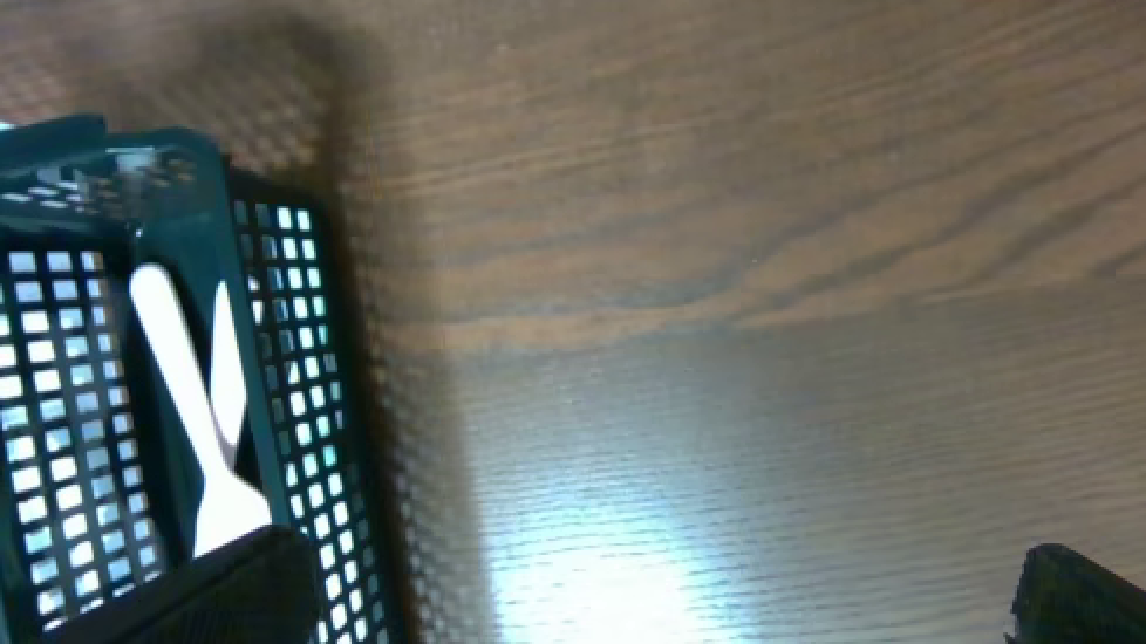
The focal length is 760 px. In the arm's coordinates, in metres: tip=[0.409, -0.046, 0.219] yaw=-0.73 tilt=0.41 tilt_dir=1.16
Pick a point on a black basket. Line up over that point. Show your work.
Black basket: pixel (69, 204)
Going straight down, the gripper lands at: (733, 377)
Offset right in the picture: about -0.265 m
Offset up in the picture: about 0.069 m
Picture right, in the arm's axes = (cos(yaw), sin(yaw)) = (cos(-0.73), sin(-0.73)) = (0.745, -0.667)
Picture up, in the arm's axes = (-sin(yaw), cos(yaw)) = (0.667, 0.745)
Move = offset right * picture right + offset up * picture up = -0.265 * (0.745, -0.667) + 0.069 * (0.667, 0.745) = (-0.151, 0.228) m
Target = tip + move = (0.409, -0.046) + (-0.151, 0.228) = (0.258, 0.182) m
Length of the move = sqrt((-0.151)^2 + 0.228^2) = 0.273 m
Lined up already (within 0.02 m)? 0.273 >= 0.02, so no
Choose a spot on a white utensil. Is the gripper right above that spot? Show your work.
White utensil: pixel (235, 509)
Going straight down, the gripper lands at: (733, 377)
Offset right in the picture: about -0.219 m
Offset up in the picture: about -0.062 m
Picture right, in the arm's axes = (cos(yaw), sin(yaw)) = (cos(-0.73), sin(-0.73)) = (0.745, -0.667)
Picture up, in the arm's axes = (-sin(yaw), cos(yaw)) = (0.667, 0.745)
Move = offset right * picture right + offset up * picture up = -0.219 * (0.745, -0.667) + (-0.062) * (0.667, 0.745) = (-0.205, 0.100) m
Target = tip + move = (0.409, -0.046) + (-0.205, 0.100) = (0.204, 0.054) m
Length of the move = sqrt((-0.205)^2 + 0.100^2) = 0.228 m
Lined up (within 0.02 m)? 0.228 >= 0.02, so no
